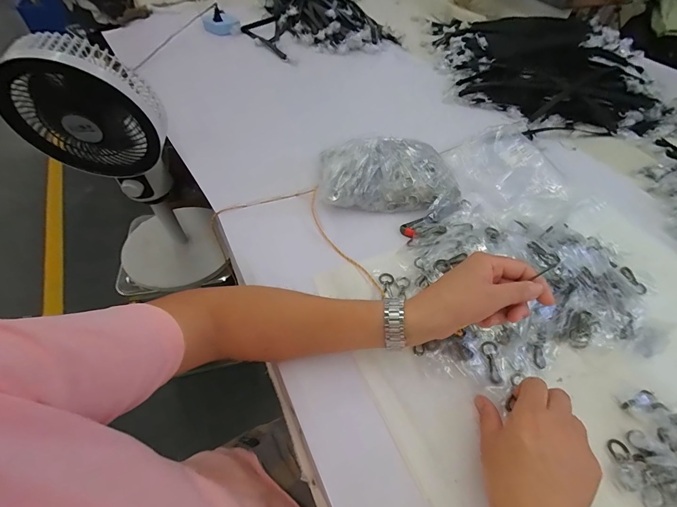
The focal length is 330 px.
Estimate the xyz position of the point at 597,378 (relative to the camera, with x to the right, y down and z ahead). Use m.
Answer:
(0.327, 0.158, 0.398)

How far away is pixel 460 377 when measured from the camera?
392mm

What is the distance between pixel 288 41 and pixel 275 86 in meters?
0.138

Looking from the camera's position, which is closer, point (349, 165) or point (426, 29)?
point (349, 165)

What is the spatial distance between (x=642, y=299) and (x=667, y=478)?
0.262 metres

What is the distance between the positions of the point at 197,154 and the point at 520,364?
1172mm

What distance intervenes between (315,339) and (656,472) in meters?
0.374

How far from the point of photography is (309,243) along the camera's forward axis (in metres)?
0.536

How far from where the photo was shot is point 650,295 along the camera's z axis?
0.481 metres

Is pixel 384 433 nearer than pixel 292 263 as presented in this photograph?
Yes

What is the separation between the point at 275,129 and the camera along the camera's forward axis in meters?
1.246

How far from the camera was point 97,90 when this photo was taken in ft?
1.747

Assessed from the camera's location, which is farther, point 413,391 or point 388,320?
point 413,391

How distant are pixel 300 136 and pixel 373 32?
1.392 feet

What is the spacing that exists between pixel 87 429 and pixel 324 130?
4.011 feet

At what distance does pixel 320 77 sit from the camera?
1122 mm

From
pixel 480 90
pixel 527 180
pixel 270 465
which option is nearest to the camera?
pixel 270 465

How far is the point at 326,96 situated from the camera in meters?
1.186

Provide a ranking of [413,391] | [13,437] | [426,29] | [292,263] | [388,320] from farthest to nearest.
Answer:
1. [426,29]
2. [292,263]
3. [413,391]
4. [388,320]
5. [13,437]

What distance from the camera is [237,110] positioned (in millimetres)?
1151

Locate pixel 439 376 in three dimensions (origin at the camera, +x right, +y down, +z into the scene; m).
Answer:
(0.124, 0.150, 0.394)

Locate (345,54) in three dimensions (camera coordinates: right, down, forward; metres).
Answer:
(0.024, -0.624, 1.069)

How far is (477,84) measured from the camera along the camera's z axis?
895 mm
